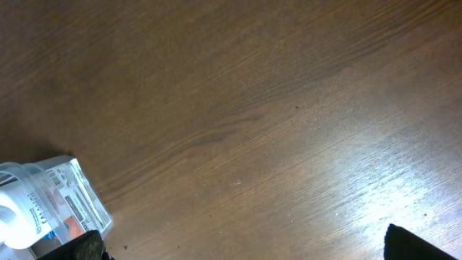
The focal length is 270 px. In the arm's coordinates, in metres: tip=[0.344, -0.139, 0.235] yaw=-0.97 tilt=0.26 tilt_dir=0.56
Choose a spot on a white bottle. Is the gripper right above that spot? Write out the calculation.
White bottle: at (13, 225)
Where the gripper would land: (231, 142)
Offset right in the picture: about -0.199 m
Offset up in the picture: about -0.064 m
Picture right, in the arm's axes = (cos(yaw), sin(yaw)) = (cos(-0.97), sin(-0.97)) = (0.565, -0.825)
Picture up, in the arm's axes = (-sin(yaw), cos(yaw)) = (0.825, 0.565)
Move = offset right * picture right + offset up * picture up = -0.199 * (0.565, -0.825) + (-0.064) * (0.825, 0.565) = (-0.165, 0.128) m
Goal = tip + move = (0.344, -0.139) + (-0.165, 0.128) = (0.179, -0.011) m
Length of the move = sqrt((-0.165)^2 + 0.128^2) = 0.209 m
Lined up (within 0.02 m)? 0.209 >= 0.02, so no
